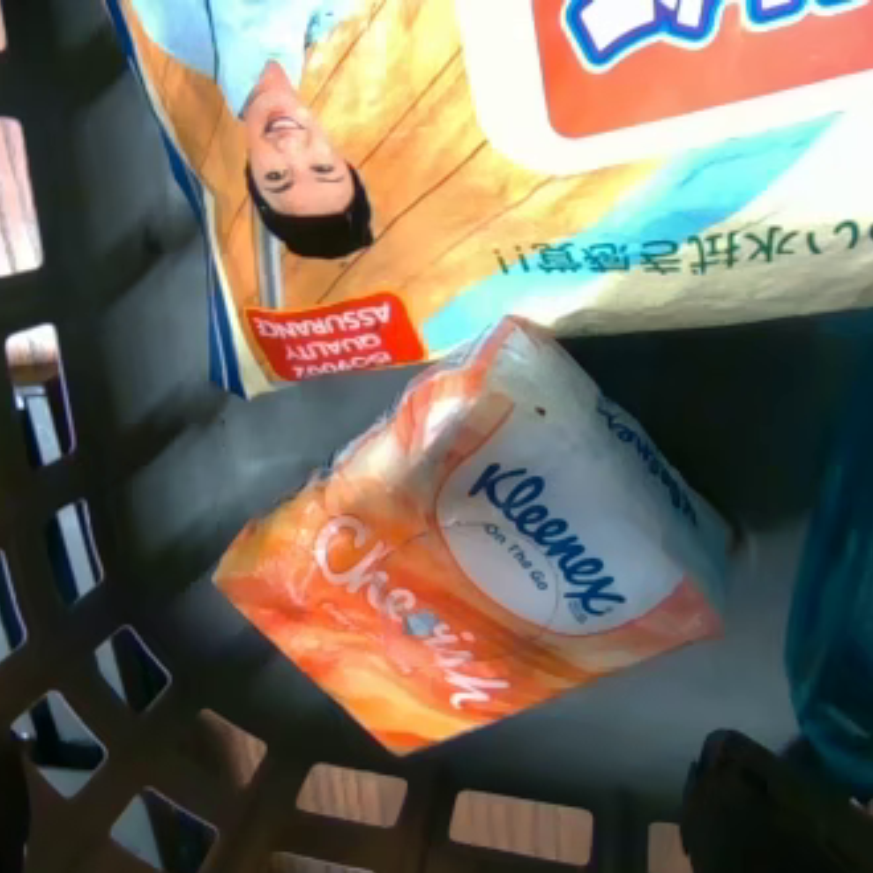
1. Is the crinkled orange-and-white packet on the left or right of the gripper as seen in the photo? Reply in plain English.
Horizontally, the crinkled orange-and-white packet is offset from the gripper to the right.
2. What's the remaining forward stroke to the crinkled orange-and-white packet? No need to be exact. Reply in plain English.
Along where the gripper points, the separation between its tips and the crinkled orange-and-white packet is 39 mm.
